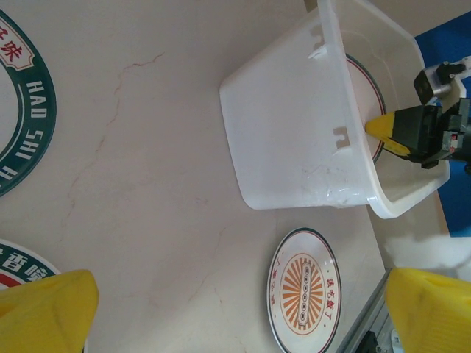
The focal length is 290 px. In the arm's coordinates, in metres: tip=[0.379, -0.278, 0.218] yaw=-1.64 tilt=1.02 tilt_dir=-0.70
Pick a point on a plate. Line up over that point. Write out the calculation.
Plate: pixel (305, 287)
Where the gripper would land: (70, 274)
Error right in the image ≈ 0.316 m
Error up in the image ≈ -0.023 m
Image right, in the arm's axes = (cos(yaw), sin(yaw)) = (cos(-1.64), sin(-1.64)) = (-0.069, -0.998)
Image up, in the arm's axes = (-sin(yaw), cos(yaw)) = (0.998, -0.069)
Move = error right * image right + error up * image up = 0.316 * (-0.069, -0.998) + (-0.023) * (0.998, -0.069) = (-0.045, -0.314) m
New position = tip + move = (0.379, -0.278) + (-0.045, -0.314) = (0.334, -0.592) m
Distance to move = sqrt((-0.045)^2 + (-0.314)^2) = 0.317 m
Lined up to begin with (within 0.02 m)? 0.317 >= 0.02, so no
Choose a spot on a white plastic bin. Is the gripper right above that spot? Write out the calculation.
White plastic bin: pixel (295, 117)
Where the gripper would land: (70, 274)
Error right in the image ≈ 0.154 m
Error up in the image ≈ 0.150 m
Image right, in the arm's axes = (cos(yaw), sin(yaw)) = (cos(-1.64), sin(-1.64)) = (-0.069, -0.998)
Image up, in the arm's axes = (-sin(yaw), cos(yaw)) = (0.998, -0.069)
Move = error right * image right + error up * image up = 0.154 * (-0.069, -0.998) + 0.150 * (0.998, -0.069) = (0.139, -0.164) m
New position = tip + move = (0.379, -0.278) + (0.139, -0.164) = (0.518, -0.442) m
Distance to move = sqrt(0.139^2 + (-0.164)^2) = 0.215 m
Lined up (within 0.02 m)? 0.215 >= 0.02, so no
